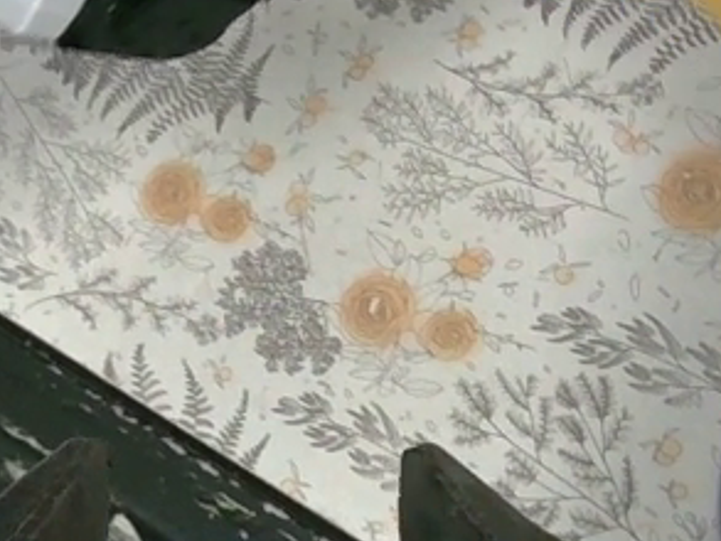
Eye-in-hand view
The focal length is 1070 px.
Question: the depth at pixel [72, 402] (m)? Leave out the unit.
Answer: 0.607

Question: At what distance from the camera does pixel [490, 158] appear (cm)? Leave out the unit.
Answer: 58.0

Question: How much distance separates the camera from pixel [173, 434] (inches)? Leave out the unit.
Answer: 23.0

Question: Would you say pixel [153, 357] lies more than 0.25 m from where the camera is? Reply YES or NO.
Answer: YES

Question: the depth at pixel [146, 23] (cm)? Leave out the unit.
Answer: 41.7

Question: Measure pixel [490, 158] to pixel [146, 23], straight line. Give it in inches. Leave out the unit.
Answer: 8.9

